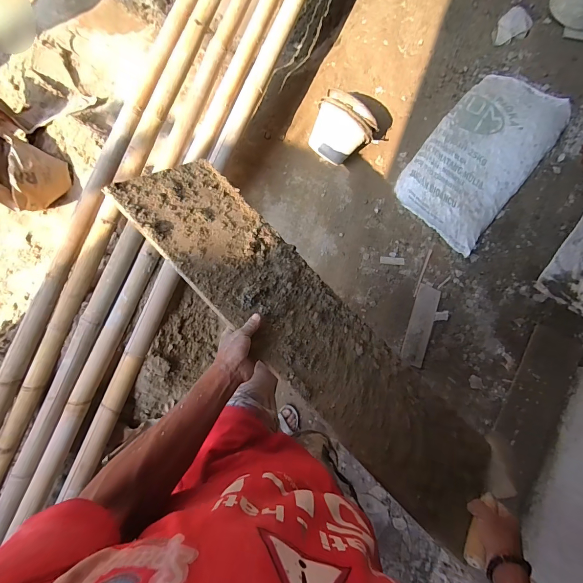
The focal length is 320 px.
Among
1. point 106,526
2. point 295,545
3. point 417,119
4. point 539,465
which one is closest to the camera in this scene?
point 295,545

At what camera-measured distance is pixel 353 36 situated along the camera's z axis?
1.65m

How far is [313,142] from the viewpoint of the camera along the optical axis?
4.505ft

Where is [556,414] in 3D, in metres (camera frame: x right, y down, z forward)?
(1.102, 0.514, 1.315)

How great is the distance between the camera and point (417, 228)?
1466 mm

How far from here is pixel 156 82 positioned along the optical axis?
3.678ft

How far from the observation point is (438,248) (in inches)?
56.77

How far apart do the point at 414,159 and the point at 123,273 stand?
1.30m

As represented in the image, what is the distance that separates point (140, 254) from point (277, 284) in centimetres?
70.9

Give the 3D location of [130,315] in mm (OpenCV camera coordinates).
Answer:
(-567, 85, 1116)

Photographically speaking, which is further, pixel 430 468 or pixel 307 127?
pixel 307 127

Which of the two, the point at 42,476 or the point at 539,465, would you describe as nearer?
the point at 42,476

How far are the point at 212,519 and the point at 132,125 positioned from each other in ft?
4.09

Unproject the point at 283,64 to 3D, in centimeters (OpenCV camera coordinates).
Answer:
(-4.1, -123.9, 172.4)

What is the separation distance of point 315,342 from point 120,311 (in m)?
0.82

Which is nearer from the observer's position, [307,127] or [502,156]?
[502,156]

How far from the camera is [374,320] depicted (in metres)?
1.37

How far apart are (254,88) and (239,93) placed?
64 millimetres

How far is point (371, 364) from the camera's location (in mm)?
635

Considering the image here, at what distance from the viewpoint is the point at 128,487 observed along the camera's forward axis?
352 mm

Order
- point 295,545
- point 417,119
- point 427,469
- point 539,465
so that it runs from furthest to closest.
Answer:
point 417,119, point 539,465, point 427,469, point 295,545

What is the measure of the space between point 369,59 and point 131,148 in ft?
4.17

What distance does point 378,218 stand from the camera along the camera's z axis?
1449 millimetres
